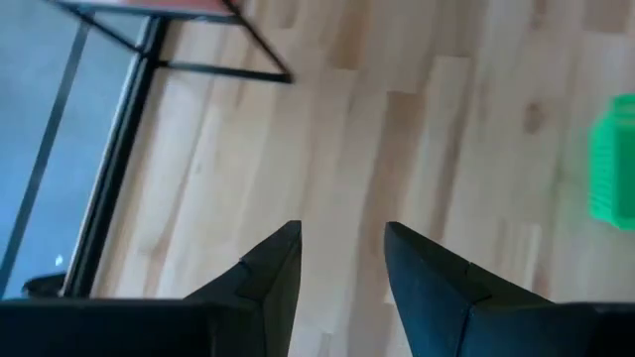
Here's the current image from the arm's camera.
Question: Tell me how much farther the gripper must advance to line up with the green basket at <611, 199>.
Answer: Approx. 0.143 metres

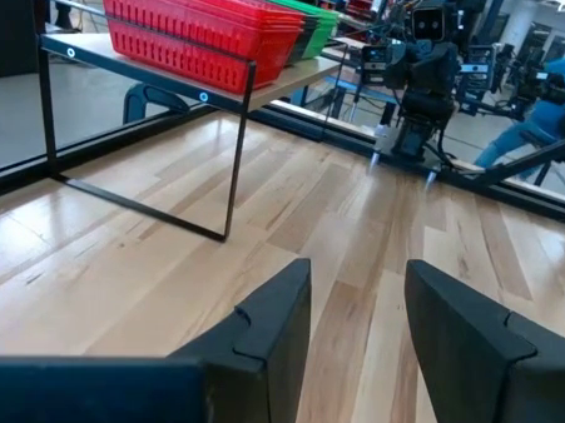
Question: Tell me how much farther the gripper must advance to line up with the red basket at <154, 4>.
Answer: Approx. 0.258 metres

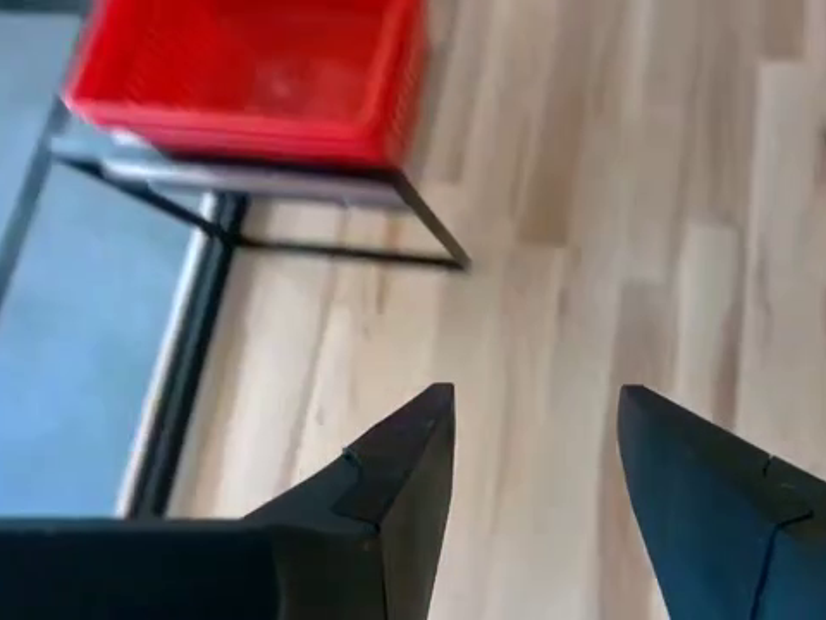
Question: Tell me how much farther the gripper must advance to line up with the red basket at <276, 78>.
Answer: Approx. 0.249 metres

